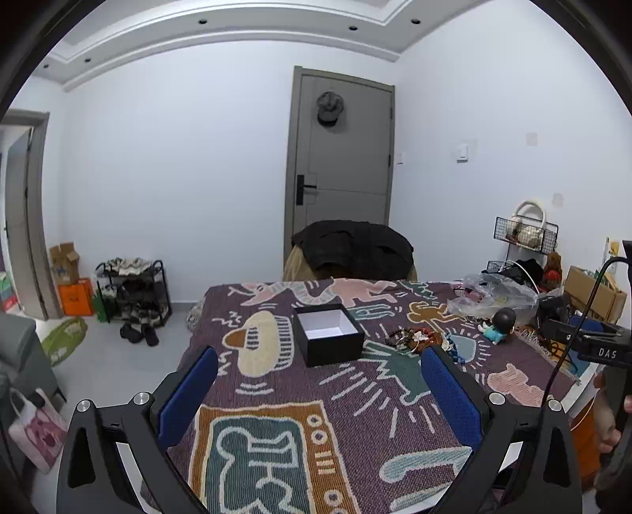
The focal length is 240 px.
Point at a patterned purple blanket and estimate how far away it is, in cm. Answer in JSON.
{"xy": [281, 436], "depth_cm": 25.9}
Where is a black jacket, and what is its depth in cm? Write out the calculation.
Pixel: (371, 252)
Edges: (292, 244), (412, 254)
Apparent span = sqrt((412 - 292)^2 + (254 - 244)^2) = 120 px
True span ≈ 48.1 cm
Distance = focal length * true span / apparent span = 240 * 48.1 / 120 = 96.2 cm
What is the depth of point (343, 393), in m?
0.341
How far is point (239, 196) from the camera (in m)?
1.695
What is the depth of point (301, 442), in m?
0.252
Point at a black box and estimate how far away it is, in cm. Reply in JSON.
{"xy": [319, 343], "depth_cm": 38.6}
